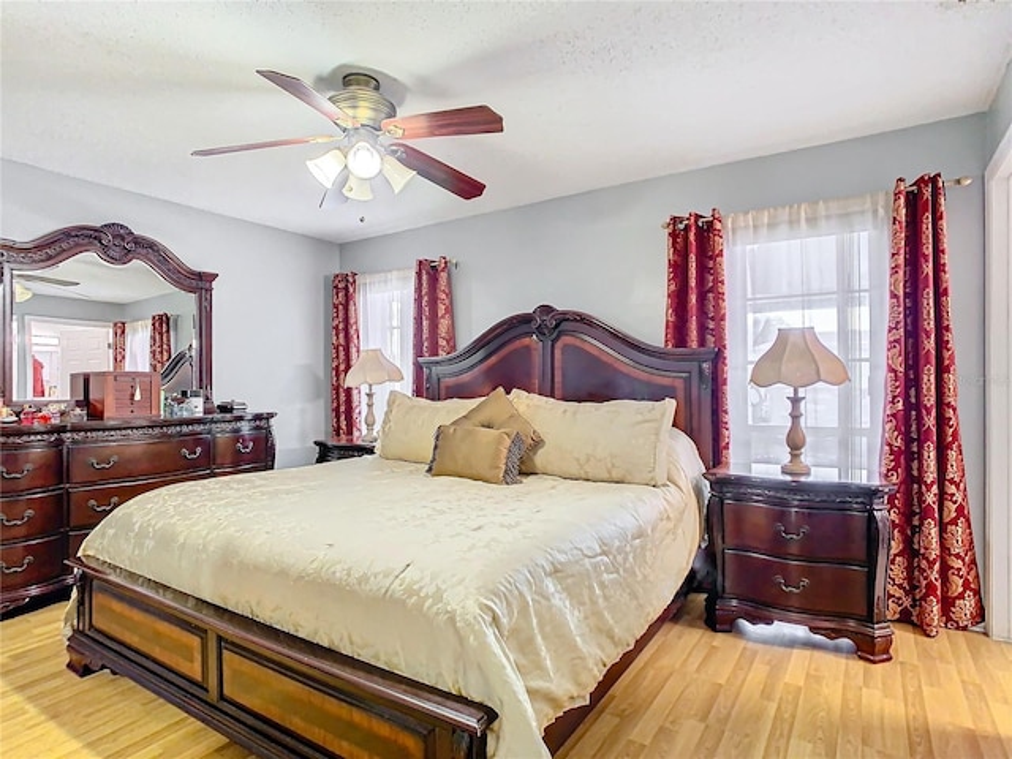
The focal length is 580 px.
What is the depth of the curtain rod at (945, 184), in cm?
286.1
